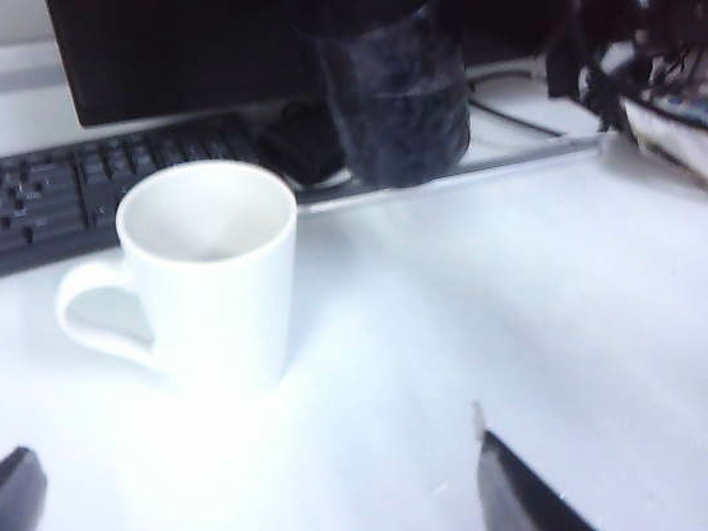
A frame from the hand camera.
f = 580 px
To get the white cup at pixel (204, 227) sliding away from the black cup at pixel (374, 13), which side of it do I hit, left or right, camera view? Right
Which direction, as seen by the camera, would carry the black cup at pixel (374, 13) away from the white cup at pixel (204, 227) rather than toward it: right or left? Right
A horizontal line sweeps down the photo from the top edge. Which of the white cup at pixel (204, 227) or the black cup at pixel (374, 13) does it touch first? The black cup
